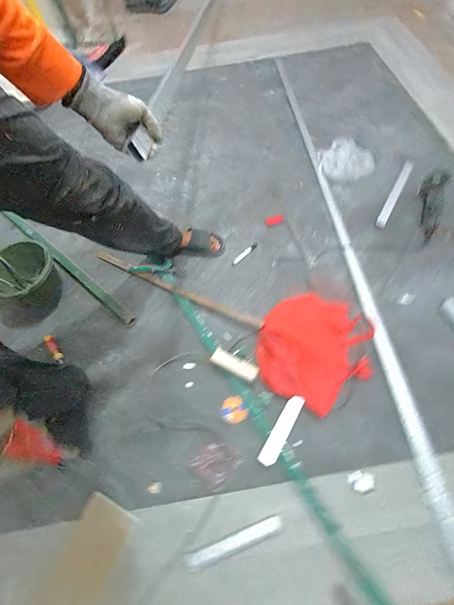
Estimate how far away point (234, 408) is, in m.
0.924
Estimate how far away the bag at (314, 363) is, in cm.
96.1
